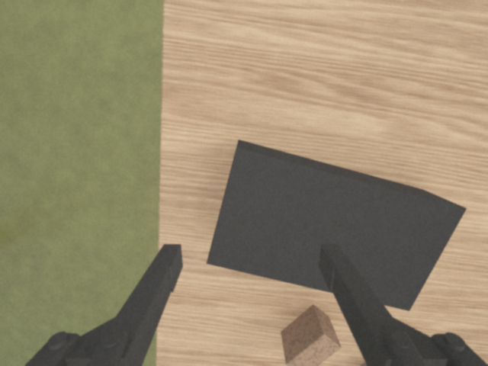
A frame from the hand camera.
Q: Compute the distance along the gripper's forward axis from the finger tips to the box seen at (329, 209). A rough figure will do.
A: about 4 inches
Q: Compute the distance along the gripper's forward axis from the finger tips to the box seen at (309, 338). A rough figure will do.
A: about 4 inches
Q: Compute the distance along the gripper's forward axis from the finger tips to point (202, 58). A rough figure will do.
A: about 6 inches
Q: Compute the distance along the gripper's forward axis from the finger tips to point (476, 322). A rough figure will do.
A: about 6 inches
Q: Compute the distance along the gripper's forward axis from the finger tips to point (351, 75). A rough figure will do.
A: about 6 inches
